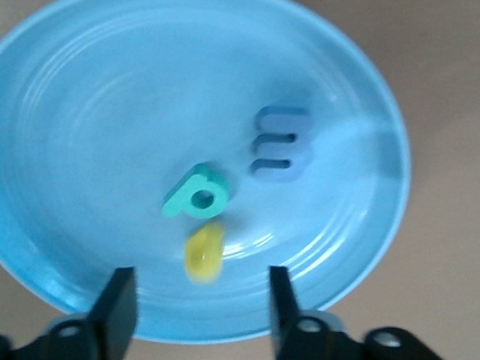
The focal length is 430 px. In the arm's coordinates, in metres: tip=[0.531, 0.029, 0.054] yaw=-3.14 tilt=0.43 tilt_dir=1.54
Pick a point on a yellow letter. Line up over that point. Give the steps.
Yellow letter: at (204, 252)
Spot straight below the gripper: (209, 203)
Gap right in the picture ~ -0.003 m
Gap up in the picture ~ -0.029 m
Picture right, in the arm's axes = (cos(yaw), sin(yaw)) = (cos(-3.14), sin(-3.14)) = (-1.000, -0.002)
Picture up, in the arm's axes = (-sin(yaw), cos(yaw)) = (0.002, -1.000)
Move = gap right * picture right + gap up * picture up = -0.003 * (-1.000, -0.002) + (-0.029) * (0.002, -1.000) = (0.003, 0.029) m
Goal = tip + move = (0.531, 0.029) + (0.003, 0.029) = (0.534, 0.058) m
Distance to move = sqrt(0.003**2 + 0.029**2) = 0.029 m
Lined up already (within 0.02 m)? 0.029 >= 0.02, so no
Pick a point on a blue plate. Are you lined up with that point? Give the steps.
Blue plate: at (70, 97)
Spot straight below the gripper: (209, 203)
Gap right in the picture ~ -0.058 m
Gap up in the picture ~ 0.054 m
Picture right, in the arm's axes = (cos(yaw), sin(yaw)) = (cos(-3.14), sin(-3.14)) = (-1.000, -0.002)
Picture up, in the arm's axes = (-sin(yaw), cos(yaw)) = (0.002, -1.000)
Move = gap right * picture right + gap up * picture up = -0.058 * (-1.000, -0.002) + 0.054 * (0.002, -1.000) = (0.058, -0.054) m
Goal = tip + move = (0.531, 0.029) + (0.058, -0.054) = (0.589, -0.025) m
Distance to move = sqrt(0.058**2 + (-0.054)**2) = 0.079 m
Lined up (within 0.02 m)? 0.079 >= 0.02, so no
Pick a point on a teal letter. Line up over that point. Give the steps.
Teal letter: at (197, 193)
Spot straight below the gripper: (209, 203)
Gap right in the picture ~ -0.005 m
Gap up in the picture ~ 0.002 m
Picture right, in the arm's axes = (cos(yaw), sin(yaw)) = (cos(-3.14), sin(-3.14)) = (-1.000, -0.002)
Picture up, in the arm's axes = (-sin(yaw), cos(yaw)) = (0.002, -1.000)
Move = gap right * picture right + gap up * picture up = -0.005 * (-1.000, -0.002) + 0.002 * (0.002, -1.000) = (0.005, -0.002) m
Goal = tip + move = (0.531, 0.029) + (0.005, -0.002) = (0.536, 0.027) m
Distance to move = sqrt(0.005**2 + (-0.002)**2) = 0.005 m
Lined up already (within 0.02 m)? 0.005 < 0.02, so yes
